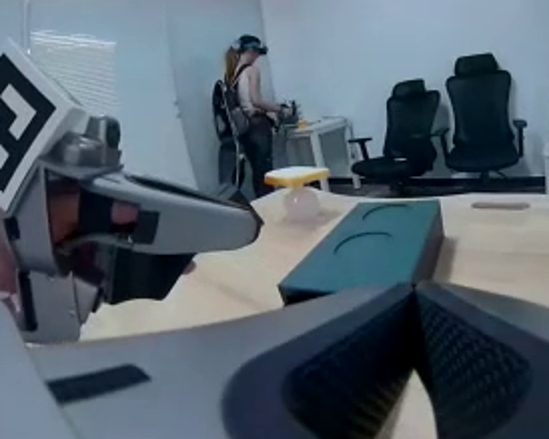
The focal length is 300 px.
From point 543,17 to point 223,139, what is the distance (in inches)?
111.44

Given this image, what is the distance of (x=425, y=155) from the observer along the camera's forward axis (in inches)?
78.81

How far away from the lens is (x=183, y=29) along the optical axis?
102.95 inches

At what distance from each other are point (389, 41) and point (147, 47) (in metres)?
2.128

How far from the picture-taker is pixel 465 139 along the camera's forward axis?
1.970m

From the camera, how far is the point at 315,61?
9.491 feet

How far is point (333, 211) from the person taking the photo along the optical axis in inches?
28.78

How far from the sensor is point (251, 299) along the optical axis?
1.649ft

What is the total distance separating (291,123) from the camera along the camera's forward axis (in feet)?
9.278

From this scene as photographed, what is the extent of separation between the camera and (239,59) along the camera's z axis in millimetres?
2436

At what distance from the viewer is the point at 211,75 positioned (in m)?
2.889

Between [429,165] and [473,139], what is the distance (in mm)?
442

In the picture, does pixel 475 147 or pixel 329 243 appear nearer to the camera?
pixel 329 243

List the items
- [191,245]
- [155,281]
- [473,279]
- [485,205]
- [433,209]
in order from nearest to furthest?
[191,245], [155,281], [473,279], [433,209], [485,205]

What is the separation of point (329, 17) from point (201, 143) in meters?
1.738

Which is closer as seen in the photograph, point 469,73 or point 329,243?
point 329,243

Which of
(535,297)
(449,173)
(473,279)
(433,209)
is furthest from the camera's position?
(449,173)

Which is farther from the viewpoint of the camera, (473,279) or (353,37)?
(353,37)

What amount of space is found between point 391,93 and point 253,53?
1271mm

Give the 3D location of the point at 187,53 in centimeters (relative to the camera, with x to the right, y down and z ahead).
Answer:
(-90.1, -143.9, 270.4)

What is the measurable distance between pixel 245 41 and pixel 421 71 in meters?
1.539

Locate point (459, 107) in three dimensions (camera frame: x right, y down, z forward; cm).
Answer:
(137.7, -83.9, 190.8)

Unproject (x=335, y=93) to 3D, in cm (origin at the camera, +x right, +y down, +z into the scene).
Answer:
(54.9, -125.6, 287.7)
